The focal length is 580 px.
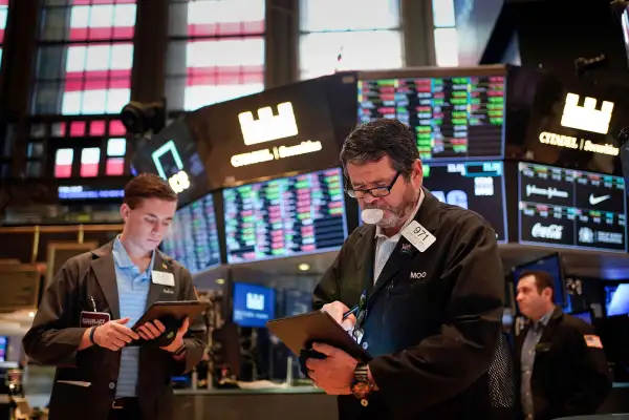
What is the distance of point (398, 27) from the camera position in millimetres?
10531

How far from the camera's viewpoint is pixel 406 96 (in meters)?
4.91

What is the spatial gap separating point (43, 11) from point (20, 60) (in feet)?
3.89

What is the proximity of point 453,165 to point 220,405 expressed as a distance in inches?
106

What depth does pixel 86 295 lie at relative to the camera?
2.26 metres

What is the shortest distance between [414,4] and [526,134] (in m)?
6.53

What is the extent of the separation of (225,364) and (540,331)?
2.63 m

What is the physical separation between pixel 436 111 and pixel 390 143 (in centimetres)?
341

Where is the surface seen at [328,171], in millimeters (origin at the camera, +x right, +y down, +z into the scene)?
(121, -328, 5000)

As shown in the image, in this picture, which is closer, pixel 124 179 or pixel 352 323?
pixel 352 323

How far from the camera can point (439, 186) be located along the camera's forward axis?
488cm

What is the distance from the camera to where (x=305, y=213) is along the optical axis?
16.7ft

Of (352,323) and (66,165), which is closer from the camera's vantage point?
(352,323)

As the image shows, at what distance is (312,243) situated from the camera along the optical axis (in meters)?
5.09

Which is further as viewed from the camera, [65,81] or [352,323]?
[65,81]

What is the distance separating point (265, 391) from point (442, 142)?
2.53 metres

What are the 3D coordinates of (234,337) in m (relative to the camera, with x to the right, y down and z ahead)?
(-0.72, 1.14, 5.21)

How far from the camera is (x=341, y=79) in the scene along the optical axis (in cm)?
490

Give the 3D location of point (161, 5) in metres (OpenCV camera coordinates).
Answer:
(-2.86, -3.82, 10.94)

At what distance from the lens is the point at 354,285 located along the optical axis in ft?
5.92

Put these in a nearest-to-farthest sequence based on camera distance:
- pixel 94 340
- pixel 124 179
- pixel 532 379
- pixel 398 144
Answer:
pixel 398 144 < pixel 94 340 < pixel 532 379 < pixel 124 179

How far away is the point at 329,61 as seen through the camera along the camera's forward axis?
10492 millimetres

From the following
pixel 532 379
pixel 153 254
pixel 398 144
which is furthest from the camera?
pixel 532 379
